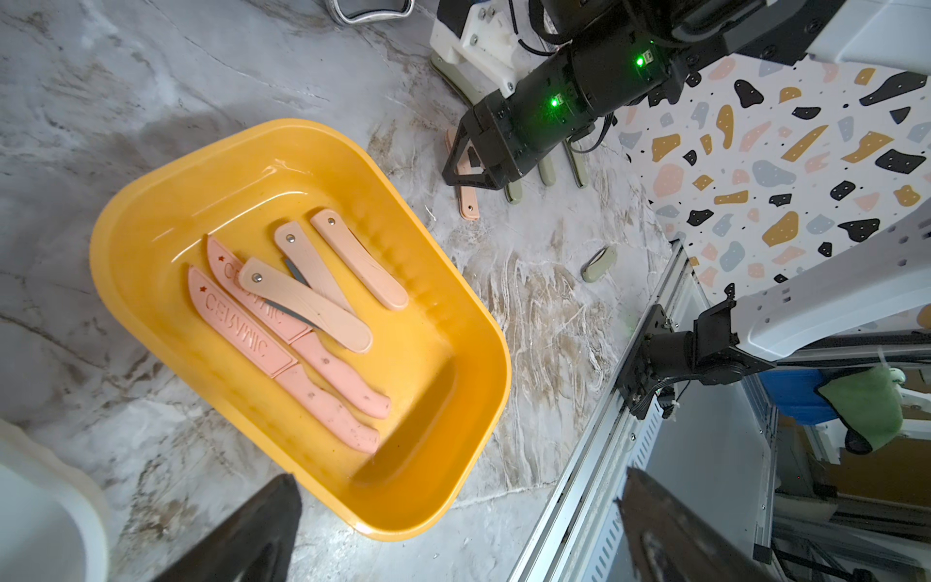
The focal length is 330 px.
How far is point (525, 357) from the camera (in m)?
0.372
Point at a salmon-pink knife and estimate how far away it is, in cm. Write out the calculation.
Pixel: (215, 304)
Edges: (188, 282), (374, 451)
Size in pixels = √((374 - 188)² + (451 - 282)²) = 251 px
Real size ≈ 16.3 cm
Depth = focal length × real size / size in pixels = 330 × 16.3 / 251 = 21.4 cm
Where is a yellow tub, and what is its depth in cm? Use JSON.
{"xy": [286, 168], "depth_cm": 23.2}
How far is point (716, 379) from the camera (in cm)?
44.2
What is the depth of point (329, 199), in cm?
26.4
